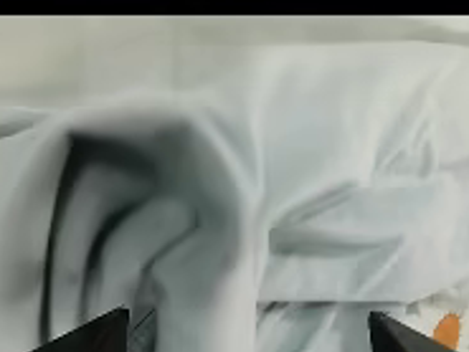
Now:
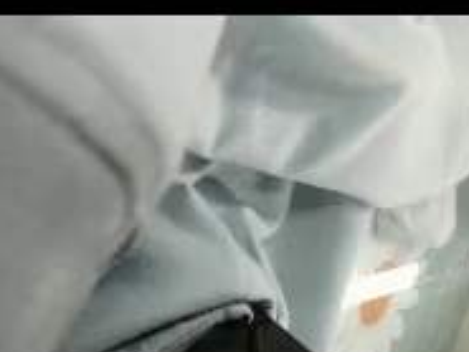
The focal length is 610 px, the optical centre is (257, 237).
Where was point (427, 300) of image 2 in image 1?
out of view
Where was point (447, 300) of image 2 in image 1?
out of view
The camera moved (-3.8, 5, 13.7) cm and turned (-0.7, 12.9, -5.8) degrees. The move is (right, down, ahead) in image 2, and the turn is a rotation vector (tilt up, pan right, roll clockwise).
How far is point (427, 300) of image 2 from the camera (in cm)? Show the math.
Match in image 1: out of view, so can't triangulate
Estimated depth ≈ 40.2 cm
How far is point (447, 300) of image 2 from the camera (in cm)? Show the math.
Match in image 1: out of view, so can't triangulate
Estimated depth ≈ 43.5 cm
